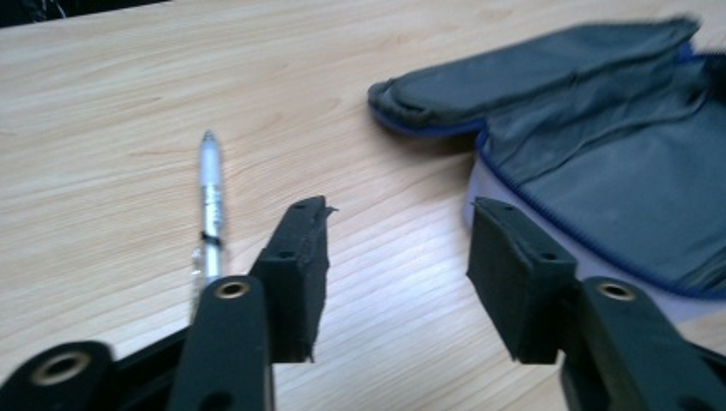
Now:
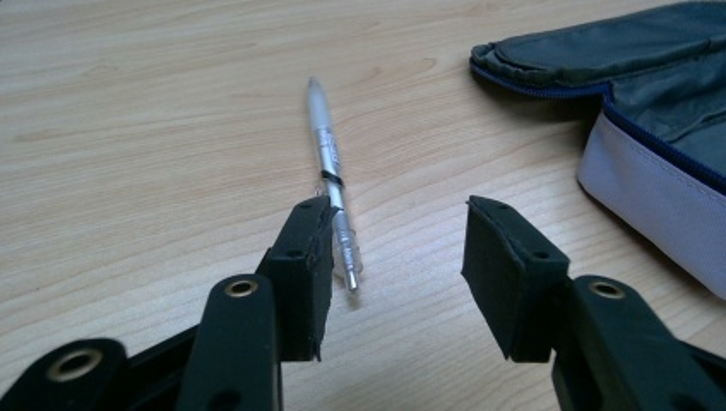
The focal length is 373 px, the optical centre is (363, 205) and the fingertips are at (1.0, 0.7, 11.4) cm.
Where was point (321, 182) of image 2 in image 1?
[200, 243]
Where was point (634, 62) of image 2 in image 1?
[503, 98]
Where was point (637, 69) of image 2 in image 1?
[509, 103]
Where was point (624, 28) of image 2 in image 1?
[518, 54]
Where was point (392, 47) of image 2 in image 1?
[298, 89]
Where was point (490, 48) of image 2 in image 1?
[389, 85]
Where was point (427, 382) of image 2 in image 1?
out of view
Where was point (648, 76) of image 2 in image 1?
[522, 108]
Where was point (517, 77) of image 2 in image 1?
[401, 118]
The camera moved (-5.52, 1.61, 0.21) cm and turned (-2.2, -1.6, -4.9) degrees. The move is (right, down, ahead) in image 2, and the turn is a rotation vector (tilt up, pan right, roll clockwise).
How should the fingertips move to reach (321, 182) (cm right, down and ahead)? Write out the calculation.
In image 1: (200, 243)
Lens distortion: small
Without the rotation = (200, 243) rotated by (2.2, 1.6, 4.9) degrees = (211, 215)
Shift in x = 211 - 321 = -110 px
Pixels from centre = 211 - 363 = -152 px
Depth = (focal length · move right - pixels from centre · move ahead) / shift = (373 · (-5.52) - (-152) · 0.21) / (-110) = (-2058.96 - (-31.92)) / (-110) = -2027.04 / (-110) = 18.4 cm
Right of the camera = (x - centre x) · depth / focal length = (321 - 363) · 18.4 / 373 = -2.1 cm
Down from the camera = (y - centre y) · depth / focal length = (182 - 205) · 18.4 / 373 = -1.1 cm
Offset = (right, down, depth) - fingertips = (-2.1, -1.1, 18.4) - (1.0, 0.7, 11.4) = (-3.1, -1.8, 7.0) cm
If I closed now, would that point be between the fingertips? no
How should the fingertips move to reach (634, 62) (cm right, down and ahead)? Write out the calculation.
In image 1: (503, 98)
Lens distortion: small
Without the rotation = (503, 98) rotated by (2.2, 1.6, 4.9) degrees = (526, 94)
Shift in x = 526 - 634 = -108 px
Pixels from centre = 526 - 363 = 163 px
Depth = (focal length · move right - pixels from centre · move ahead) / shift = (373 · (-5.52) - 163 · 0.21) / (-108) = (-2058.96 - 34.23) / (-108) = -2093.19 / (-108) = 19.4 cm
Right of the camera ≈ 14.3 cm
Down from the camera ≈ -7.6 cm
Offset = (right, down, depth) - fingertips = (14.3, -7.6, 19.4) - (1.0, 0.7, 11.4) = (13.3, -8.3, 8.0) cm
If I closed now, would that point be between the fingertips? no
